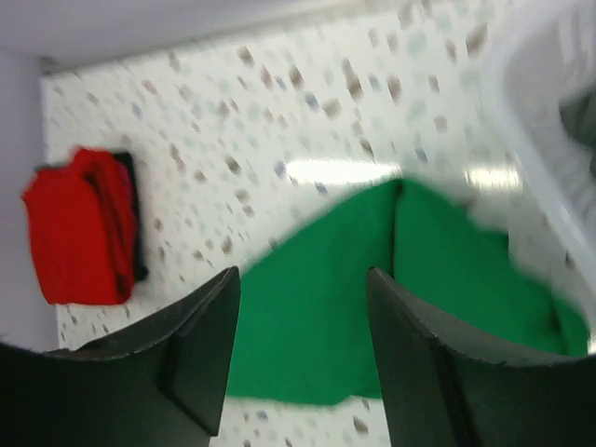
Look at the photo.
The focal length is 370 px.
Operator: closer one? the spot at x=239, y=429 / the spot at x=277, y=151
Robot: the spot at x=277, y=151
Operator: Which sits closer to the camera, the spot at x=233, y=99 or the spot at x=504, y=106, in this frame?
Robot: the spot at x=504, y=106
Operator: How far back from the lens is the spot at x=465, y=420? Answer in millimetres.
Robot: about 62 millimeters
